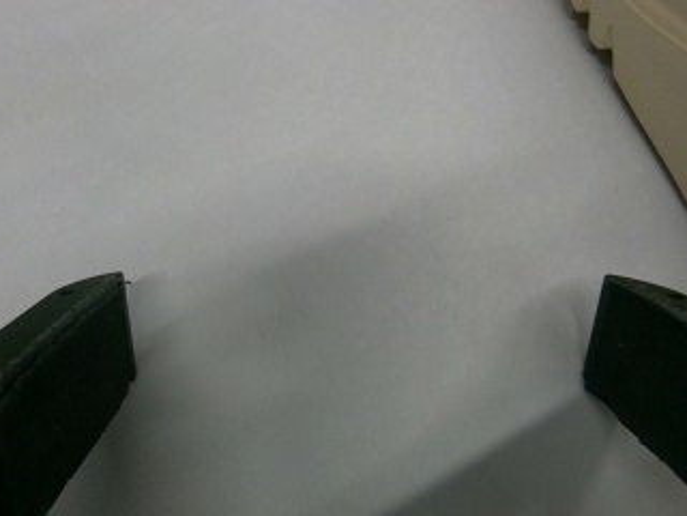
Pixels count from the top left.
What is the depth value of pixel (554, 486)? Answer: Approx. 8.4 centimetres.
depth of pixel (632, 183) Answer: Approx. 11.0 centimetres.
What's the depth to pixel (110, 282)? Answer: Approx. 7.9 centimetres.
Depth estimate for pixel (640, 263), please. Answer: Approx. 10.2 centimetres.
